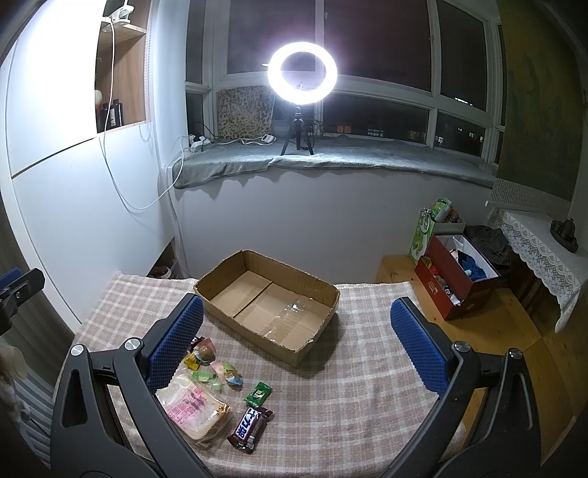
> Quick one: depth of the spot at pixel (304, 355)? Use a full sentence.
The spot at pixel (304, 355) is at a depth of 33.6 cm.
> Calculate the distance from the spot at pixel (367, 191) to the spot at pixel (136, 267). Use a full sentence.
Going straight from the spot at pixel (367, 191) to the spot at pixel (136, 267) covers 89.8 cm.
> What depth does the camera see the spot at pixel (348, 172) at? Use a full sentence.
From where the picture was taken, the spot at pixel (348, 172) is about 80.2 cm away.
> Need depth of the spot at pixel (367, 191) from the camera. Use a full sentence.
The spot at pixel (367, 191) has a depth from the camera of 83.9 cm.
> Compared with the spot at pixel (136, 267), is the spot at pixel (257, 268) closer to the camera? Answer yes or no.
Yes.
